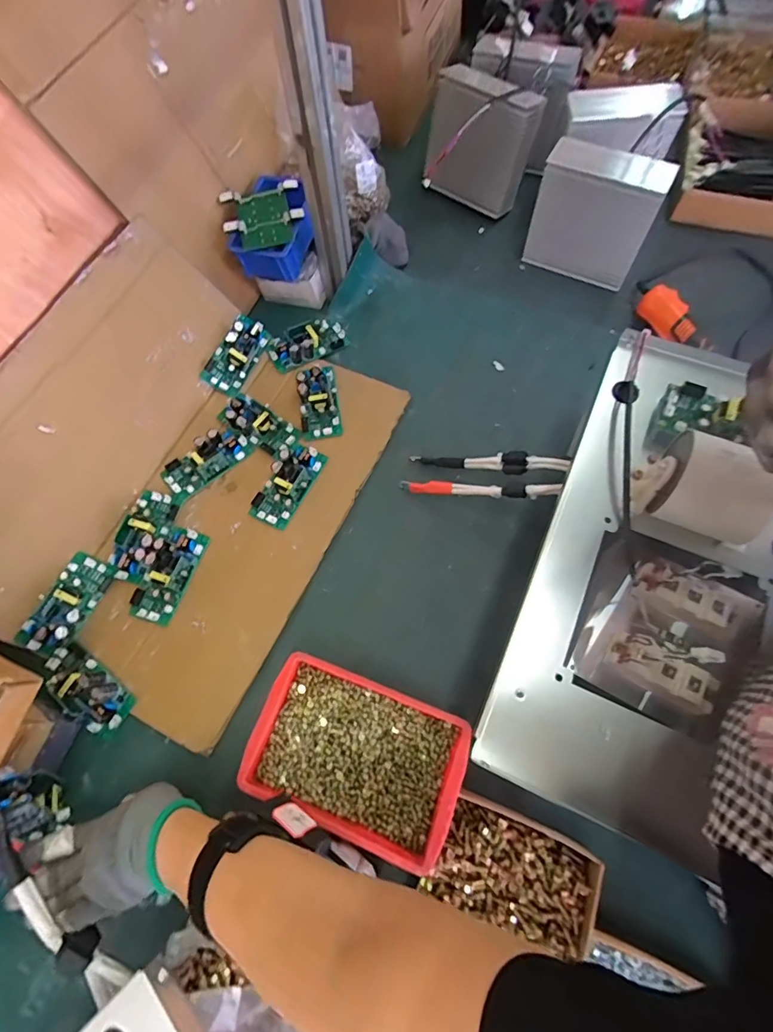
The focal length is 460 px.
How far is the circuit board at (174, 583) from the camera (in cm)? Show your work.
Endpoints: (190, 530), (144, 620)
Real span ≈ 12.4 cm
Apparent span = √((190 - 144)² + (620 - 530)²) = 101 px
Depth = focal length × real span / apparent span = 460 × 12.4 / 101 = 56.5 cm
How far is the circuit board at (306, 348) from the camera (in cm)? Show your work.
Endpoints: (269, 356), (345, 330)
Real span ≈ 12.1 cm
Apparent span = √((345 - 269)² + (356 - 330)²) = 80 px
Depth = focal length × real span / apparent span = 460 × 12.1 / 80 = 69.6 cm
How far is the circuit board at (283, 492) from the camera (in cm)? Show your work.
Endpoints: (310, 447), (262, 522)
Real span ≈ 11.7 cm
Apparent span = √((310 - 262)² + (522 - 447)²) = 89 px
Depth = focal length × real span / apparent span = 460 × 11.7 / 89 = 60.5 cm
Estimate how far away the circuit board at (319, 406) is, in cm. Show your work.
Endpoints: (314, 365), (323, 438)
Real span ≈ 10.3 cm
Apparent span = √((323 - 314)² + (438 - 365)²) = 74 px
Depth = focal length × real span / apparent span = 460 × 10.3 / 74 = 64.0 cm
